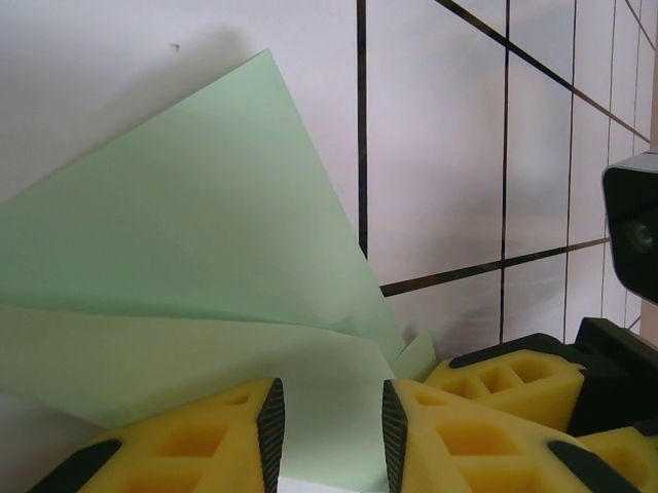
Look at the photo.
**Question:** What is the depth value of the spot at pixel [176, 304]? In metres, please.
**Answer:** 0.081 metres

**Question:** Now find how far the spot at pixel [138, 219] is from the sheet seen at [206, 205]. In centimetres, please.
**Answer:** 1.4 centimetres

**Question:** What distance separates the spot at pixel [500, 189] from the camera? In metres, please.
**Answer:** 0.184 metres

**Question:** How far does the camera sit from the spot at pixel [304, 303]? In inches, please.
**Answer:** 4.1 inches

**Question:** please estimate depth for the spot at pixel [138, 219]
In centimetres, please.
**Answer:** 7.6 centimetres

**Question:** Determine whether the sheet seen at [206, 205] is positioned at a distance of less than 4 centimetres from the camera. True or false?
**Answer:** False

